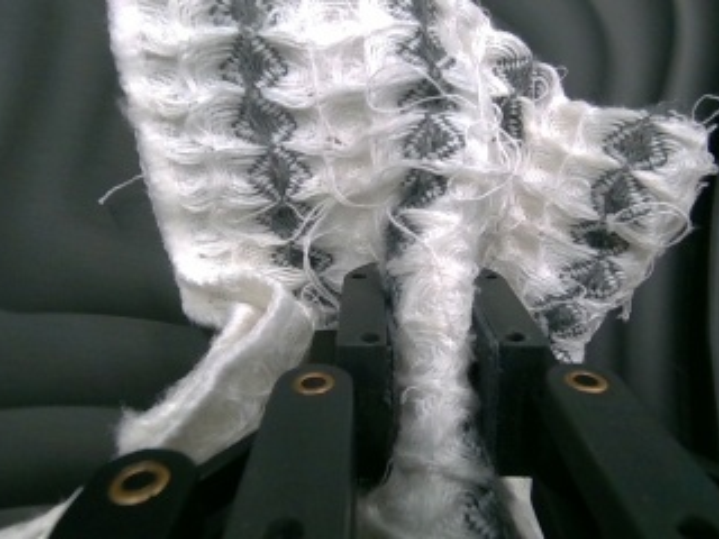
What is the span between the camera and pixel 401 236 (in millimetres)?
96

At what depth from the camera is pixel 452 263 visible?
0.302 feet

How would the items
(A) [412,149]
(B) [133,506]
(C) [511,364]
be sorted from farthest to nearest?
1. (A) [412,149]
2. (C) [511,364]
3. (B) [133,506]

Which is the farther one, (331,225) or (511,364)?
(331,225)

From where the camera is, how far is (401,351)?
8.8 cm

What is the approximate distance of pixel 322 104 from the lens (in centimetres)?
10.7

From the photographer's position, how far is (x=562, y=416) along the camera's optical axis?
64 millimetres

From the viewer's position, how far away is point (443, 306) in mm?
89

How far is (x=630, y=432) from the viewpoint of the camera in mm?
59

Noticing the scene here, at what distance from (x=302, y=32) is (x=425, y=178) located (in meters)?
0.042

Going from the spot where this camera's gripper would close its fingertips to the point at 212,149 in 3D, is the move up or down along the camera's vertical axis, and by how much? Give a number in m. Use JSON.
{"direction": "up", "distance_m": 0.034}

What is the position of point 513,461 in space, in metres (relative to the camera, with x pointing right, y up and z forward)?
(0.025, -0.031, 0.078)

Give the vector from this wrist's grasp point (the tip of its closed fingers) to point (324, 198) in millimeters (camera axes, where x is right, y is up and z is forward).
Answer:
(-21, 23, 1)

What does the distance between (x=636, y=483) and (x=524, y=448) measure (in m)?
0.028

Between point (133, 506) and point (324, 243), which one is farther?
point (324, 243)

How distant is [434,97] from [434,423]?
6.4cm

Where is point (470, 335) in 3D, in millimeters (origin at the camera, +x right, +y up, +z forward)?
(20, -12, 88)

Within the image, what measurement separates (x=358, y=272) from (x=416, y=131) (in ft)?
0.109

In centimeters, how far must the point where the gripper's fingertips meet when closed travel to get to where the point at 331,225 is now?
2.6

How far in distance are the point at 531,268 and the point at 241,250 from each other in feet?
0.255

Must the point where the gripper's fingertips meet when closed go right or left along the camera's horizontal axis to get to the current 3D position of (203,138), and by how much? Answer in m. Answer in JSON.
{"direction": "left", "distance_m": 0.049}

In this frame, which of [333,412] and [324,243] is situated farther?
[324,243]

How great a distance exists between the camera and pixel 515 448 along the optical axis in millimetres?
78

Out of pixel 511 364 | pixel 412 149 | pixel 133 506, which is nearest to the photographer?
pixel 133 506

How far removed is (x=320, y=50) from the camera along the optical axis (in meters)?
0.104

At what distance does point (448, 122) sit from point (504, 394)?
54 millimetres

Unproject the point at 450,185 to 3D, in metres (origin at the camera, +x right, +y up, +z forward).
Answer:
(0.018, 0.017, 0.095)
